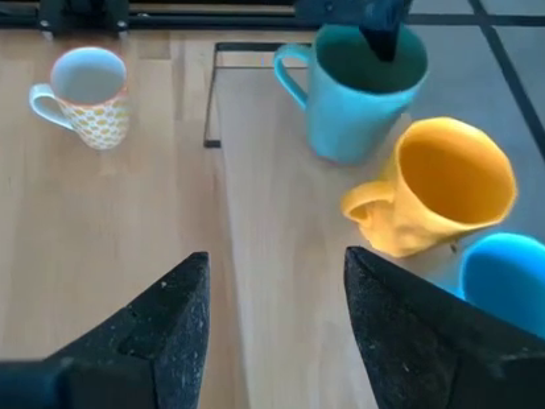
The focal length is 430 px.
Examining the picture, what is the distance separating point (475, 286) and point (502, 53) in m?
1.94

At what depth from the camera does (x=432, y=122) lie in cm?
32.5

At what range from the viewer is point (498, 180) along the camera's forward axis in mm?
325

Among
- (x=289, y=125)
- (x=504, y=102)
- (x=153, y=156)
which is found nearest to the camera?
(x=289, y=125)

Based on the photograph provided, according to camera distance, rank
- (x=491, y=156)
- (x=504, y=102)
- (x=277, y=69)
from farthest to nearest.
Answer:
(x=504, y=102)
(x=277, y=69)
(x=491, y=156)

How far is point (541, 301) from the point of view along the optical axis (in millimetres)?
302

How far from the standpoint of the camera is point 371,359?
0.09 meters

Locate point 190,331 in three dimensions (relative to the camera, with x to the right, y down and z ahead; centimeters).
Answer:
(-1.5, 2.4, 7.8)

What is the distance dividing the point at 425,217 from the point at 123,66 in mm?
354

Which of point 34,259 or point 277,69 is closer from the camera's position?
point 277,69

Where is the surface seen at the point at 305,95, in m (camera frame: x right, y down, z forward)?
(0.029, -0.098, 0.389)

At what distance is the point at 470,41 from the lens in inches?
75.50

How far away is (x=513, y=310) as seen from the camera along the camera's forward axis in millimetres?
314

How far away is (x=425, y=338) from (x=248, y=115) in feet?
1.18

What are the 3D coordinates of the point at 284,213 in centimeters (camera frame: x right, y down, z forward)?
(1.0, 0.7, 37.7)

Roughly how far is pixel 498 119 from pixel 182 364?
6.417 ft

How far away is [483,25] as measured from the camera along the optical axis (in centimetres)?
197.8

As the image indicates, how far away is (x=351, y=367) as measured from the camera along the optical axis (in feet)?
1.10

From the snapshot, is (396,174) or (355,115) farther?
(355,115)

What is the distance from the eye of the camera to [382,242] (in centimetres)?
36.8

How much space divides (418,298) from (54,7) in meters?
0.67

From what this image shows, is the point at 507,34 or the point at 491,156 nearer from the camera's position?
the point at 491,156
